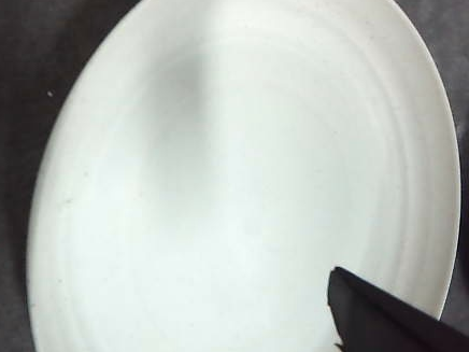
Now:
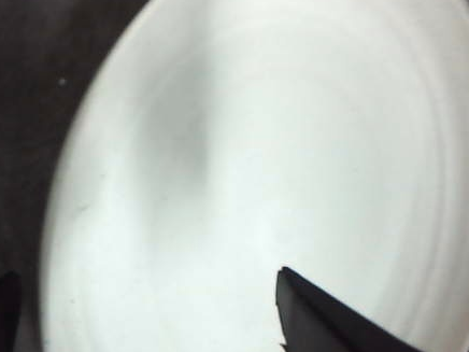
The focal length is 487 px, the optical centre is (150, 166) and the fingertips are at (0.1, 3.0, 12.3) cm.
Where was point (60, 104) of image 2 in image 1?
[48, 113]
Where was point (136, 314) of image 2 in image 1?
[117, 296]
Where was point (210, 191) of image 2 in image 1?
[187, 187]
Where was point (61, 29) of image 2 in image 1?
[49, 50]
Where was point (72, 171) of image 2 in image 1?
[58, 168]
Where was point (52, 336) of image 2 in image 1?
[41, 312]
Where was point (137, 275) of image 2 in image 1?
[118, 261]
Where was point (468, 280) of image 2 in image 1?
[432, 273]
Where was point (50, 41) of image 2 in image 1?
[39, 60]
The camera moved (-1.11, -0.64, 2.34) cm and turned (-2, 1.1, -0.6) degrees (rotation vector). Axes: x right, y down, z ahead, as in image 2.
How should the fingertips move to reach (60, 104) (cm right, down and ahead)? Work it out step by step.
In image 1: (48, 113)
Lens distortion: small
Without the rotation = (48, 113) rotated by (2, -1.1, 0.6) degrees = (38, 94)
Parallax in x = 38 - 60 = -22 px
Pixels from centre = 38 - 150 = -112 px
Depth = (focal length * move right - pixels from centre * move ahead) / parallax = (487 * (-1.11) - (-112) * 2.34) / (-22) = (-540.57 - (-262.08)) / (-22) = -278.49 / (-22) = 12.7 cm
Right of the camera = (x - centre x) * depth / focal length = (60 - 150) * 12.7 / 487 = -2.3 cm
Down from the camera = (y - centre y) * depth / focal length = (104 - 166) * 12.7 / 487 = -1.6 cm
From the fingertips = (right, down, depth) - fingertips = (-2.3, -1.6, 12.7) - (0.1, 3.0, 12.3) = (-2.4, -4.6, 0.4) cm
If I closed now, would that point be between the fingertips? no
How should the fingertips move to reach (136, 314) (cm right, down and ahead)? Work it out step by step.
In image 1: (117, 296)
Lens distortion: small
Without the rotation = (117, 296) rotated by (2, -1.1, 0.6) degrees = (107, 278)
Parallax in y = 278 - 314 = -36 px
Pixels from centre = 278 - 166 = 112 px
Depth = (focal length * move down - pixels from centre * move ahead) / parallax = (487 * (-0.64) - 112 * 2.34) / (-36) = (-311.68 - 262.08) / (-36) = -573.76 / (-36) = 15.9 cm
Right of the camera = (x - centre x) * depth / focal length = (136 - 150) * 15.9 / 487 = -0.5 cm
Down from the camera = (y - centre y) * depth / focal length = (314 - 166) * 15.9 / 487 = 4.8 cm
From the fingertips = (right, down, depth) - fingertips = (-0.5, 4.8, 15.9) - (0.1, 3.0, 12.3) = (-0.6, 1.8, 3.6) cm
If I closed now, would that point be between the fingertips? no
